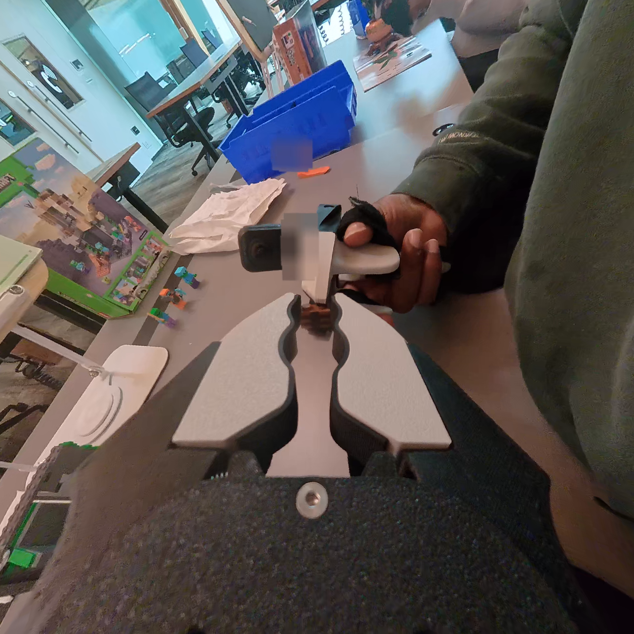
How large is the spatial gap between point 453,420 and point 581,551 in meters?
0.17

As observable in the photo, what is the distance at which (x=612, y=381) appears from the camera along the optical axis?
0.14 metres

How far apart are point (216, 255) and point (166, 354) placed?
21.9 centimetres

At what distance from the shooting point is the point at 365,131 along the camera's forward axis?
0.56 m

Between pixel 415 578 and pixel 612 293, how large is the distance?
178 millimetres

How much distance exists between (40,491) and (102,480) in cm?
32.3

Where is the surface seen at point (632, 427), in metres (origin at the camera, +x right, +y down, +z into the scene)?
(0.148, 0.052, 0.125)

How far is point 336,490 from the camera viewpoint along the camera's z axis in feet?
0.17

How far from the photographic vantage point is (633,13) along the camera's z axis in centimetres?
12.2

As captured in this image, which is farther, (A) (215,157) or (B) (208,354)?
(A) (215,157)

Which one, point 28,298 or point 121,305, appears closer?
point 28,298

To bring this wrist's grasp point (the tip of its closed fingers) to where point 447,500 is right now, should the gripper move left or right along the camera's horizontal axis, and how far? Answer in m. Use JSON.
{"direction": "right", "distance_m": 0.026}

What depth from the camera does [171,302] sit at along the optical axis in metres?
0.45

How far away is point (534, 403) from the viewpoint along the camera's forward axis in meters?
0.19

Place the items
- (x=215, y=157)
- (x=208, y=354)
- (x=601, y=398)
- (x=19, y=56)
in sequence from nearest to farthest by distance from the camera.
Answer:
(x=208, y=354) < (x=601, y=398) < (x=215, y=157) < (x=19, y=56)

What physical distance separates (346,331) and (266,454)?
0.162ft

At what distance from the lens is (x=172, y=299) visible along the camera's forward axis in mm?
438

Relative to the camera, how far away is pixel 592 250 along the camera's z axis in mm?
148

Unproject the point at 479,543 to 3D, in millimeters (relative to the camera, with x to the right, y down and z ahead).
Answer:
(27, 38, 44)

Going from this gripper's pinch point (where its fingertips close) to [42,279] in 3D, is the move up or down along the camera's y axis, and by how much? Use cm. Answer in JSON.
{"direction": "up", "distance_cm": 4.1}

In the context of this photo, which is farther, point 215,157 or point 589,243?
point 215,157

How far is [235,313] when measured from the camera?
1.307 ft

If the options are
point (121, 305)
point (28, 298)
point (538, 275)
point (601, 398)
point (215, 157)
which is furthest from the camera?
point (215, 157)

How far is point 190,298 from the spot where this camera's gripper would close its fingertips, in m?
0.41

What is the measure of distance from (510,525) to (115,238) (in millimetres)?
674

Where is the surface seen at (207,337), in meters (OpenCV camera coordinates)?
(-0.163, 0.030, 0.397)

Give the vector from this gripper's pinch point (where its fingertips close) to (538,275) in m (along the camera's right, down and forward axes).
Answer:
(0.152, -0.019, 0.037)
